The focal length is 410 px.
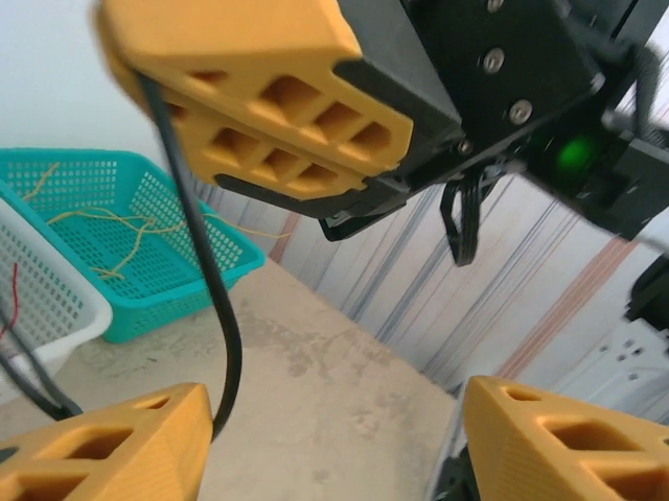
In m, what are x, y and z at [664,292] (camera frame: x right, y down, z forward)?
(0.299, 0.040, 0.361)

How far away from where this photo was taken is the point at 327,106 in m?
0.080

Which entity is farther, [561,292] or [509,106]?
[561,292]

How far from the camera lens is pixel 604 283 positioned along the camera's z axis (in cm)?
65.5

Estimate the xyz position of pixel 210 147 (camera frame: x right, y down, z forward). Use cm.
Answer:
(-2.6, -2.2, 9.0)

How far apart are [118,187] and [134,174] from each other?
3.6 centimetres

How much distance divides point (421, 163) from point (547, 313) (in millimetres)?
704

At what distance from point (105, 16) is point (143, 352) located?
20.77 inches

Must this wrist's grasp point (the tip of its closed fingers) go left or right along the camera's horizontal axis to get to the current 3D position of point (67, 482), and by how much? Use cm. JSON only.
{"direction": "left", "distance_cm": 3.9}

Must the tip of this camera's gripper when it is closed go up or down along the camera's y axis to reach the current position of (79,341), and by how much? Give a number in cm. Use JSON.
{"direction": "down", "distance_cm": 5.3}

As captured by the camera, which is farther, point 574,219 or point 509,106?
point 574,219

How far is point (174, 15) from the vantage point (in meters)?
0.064

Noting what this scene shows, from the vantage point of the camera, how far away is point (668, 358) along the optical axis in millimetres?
351

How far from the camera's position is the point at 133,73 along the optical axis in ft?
0.217

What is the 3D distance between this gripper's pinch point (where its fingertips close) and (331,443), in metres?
0.494

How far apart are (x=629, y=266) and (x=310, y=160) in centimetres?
72.1

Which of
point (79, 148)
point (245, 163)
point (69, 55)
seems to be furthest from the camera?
point (79, 148)

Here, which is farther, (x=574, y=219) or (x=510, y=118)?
(x=574, y=219)

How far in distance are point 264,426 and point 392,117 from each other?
0.504m

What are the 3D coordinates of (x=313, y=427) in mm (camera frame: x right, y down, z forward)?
(-23, 240, 542)

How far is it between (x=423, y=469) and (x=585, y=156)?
0.521 metres

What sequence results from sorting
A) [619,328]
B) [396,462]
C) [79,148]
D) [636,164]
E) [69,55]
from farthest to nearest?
[79,148], [69,55], [396,462], [619,328], [636,164]

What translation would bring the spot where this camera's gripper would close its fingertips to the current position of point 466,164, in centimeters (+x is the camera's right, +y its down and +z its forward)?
(3.8, -5.8, 2.1)

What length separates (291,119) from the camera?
0.082m

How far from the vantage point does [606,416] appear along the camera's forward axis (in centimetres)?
7.0

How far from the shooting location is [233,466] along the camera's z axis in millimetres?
449

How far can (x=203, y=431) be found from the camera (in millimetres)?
89
